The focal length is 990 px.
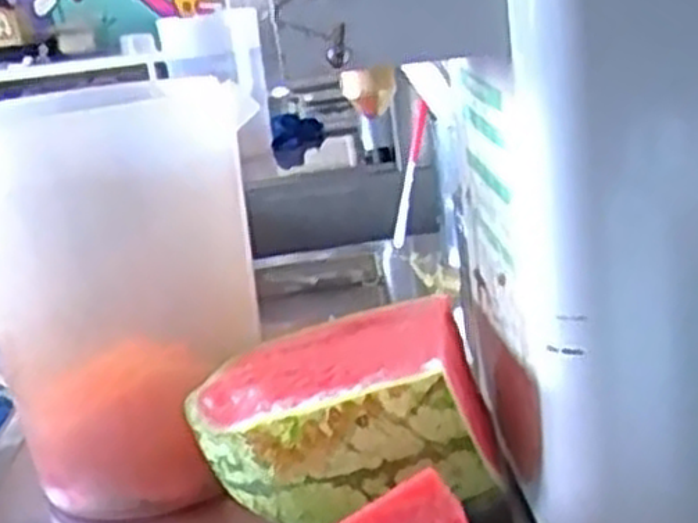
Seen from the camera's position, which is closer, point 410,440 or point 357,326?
point 410,440

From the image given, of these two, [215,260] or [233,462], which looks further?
[215,260]

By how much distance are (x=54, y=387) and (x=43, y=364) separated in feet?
0.056

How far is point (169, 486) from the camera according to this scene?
0.665 m

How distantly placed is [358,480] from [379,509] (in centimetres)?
8.7

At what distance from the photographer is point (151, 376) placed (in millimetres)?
679

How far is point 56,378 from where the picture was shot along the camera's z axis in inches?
25.76

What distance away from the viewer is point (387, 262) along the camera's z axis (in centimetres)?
120.6

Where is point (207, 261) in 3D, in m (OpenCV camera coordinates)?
(-0.096, 0.000, 0.685)

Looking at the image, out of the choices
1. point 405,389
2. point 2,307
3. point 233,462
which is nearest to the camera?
point 405,389

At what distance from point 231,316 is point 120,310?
7.8 cm

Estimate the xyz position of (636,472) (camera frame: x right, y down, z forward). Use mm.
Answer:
(146, 107, 489)

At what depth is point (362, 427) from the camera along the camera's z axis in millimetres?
507

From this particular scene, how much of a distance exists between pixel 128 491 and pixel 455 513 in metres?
0.306

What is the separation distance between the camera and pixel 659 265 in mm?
468

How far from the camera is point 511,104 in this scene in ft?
1.583

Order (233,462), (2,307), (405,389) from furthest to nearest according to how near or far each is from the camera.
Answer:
(2,307)
(233,462)
(405,389)

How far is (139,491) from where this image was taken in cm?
65.9

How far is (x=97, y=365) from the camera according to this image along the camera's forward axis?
0.663 m

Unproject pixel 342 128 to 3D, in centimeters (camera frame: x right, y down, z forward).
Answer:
(-1.6, -33.5, 252.3)

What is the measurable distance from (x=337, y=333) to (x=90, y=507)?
0.201 m

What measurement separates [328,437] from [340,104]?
6.894ft
